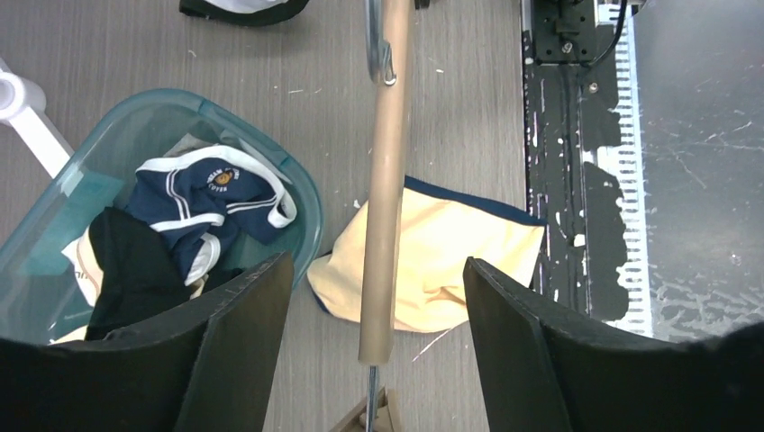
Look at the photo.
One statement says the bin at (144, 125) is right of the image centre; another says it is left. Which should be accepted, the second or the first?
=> the second
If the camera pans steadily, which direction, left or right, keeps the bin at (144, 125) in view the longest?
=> left
